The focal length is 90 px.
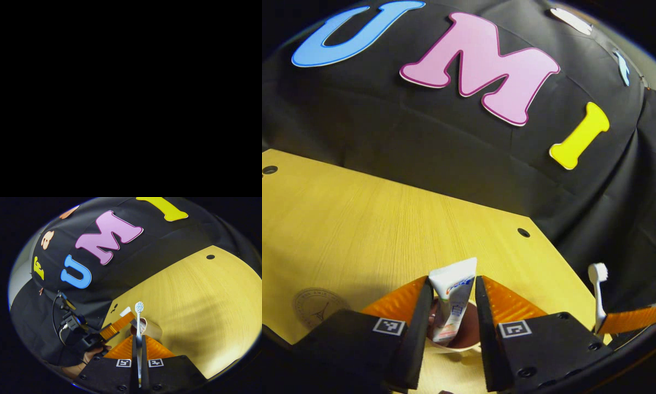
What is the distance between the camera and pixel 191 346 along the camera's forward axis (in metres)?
0.159

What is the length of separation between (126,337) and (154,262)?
0.525 metres

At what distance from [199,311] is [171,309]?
0.118m

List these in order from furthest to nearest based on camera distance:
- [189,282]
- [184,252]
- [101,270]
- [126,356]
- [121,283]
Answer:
[121,283] → [101,270] → [184,252] → [189,282] → [126,356]

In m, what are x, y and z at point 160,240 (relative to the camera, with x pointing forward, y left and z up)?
(0.369, -0.150, 0.339)

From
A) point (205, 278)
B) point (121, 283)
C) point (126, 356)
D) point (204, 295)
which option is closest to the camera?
point (126, 356)

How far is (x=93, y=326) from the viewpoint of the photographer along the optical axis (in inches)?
41.75

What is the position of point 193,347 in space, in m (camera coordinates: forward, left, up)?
(0.153, -0.167, -0.160)

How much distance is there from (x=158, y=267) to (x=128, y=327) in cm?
46.6

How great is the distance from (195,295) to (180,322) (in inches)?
4.88

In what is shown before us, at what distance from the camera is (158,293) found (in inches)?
17.40

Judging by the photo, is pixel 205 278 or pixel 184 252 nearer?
pixel 205 278

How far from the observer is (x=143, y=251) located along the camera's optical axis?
17.41 inches

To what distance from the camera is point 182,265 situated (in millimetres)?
413

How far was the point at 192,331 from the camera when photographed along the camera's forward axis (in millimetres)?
190

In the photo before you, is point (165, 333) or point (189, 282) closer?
point (165, 333)

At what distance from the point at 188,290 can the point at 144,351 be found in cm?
31.7

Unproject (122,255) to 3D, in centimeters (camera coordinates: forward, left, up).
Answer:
(47.6, 5.6, 27.3)

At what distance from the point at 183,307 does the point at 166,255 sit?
36.8 centimetres

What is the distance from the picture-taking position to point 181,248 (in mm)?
378

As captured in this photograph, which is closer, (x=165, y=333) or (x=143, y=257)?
(x=165, y=333)

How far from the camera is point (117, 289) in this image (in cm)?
78.0

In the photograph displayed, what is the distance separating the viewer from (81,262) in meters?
0.513
